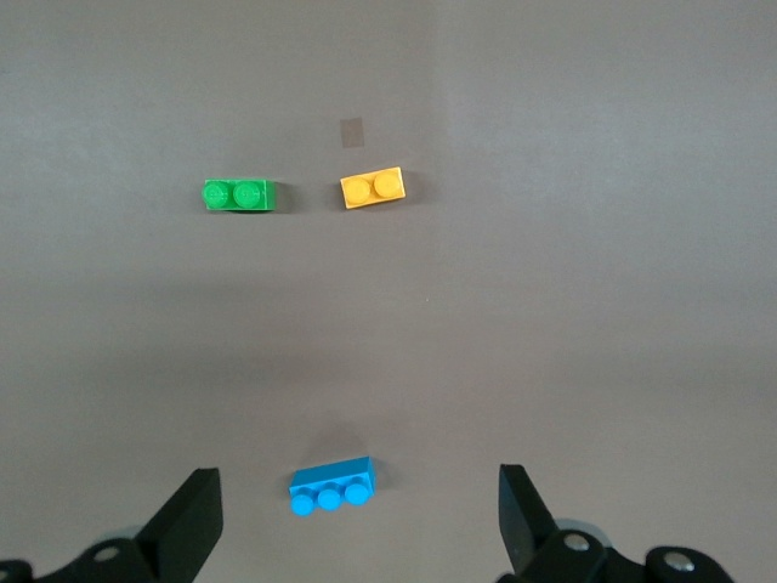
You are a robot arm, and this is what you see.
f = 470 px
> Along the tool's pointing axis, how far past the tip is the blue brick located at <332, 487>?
Approx. 35.6 cm
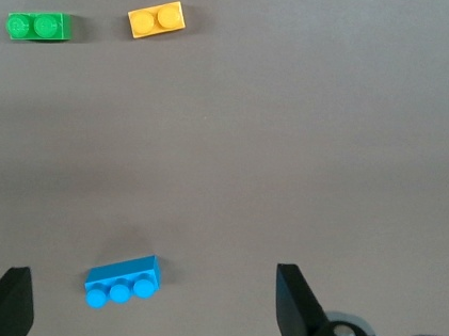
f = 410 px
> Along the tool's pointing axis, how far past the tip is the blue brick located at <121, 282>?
Approx. 35.8 cm
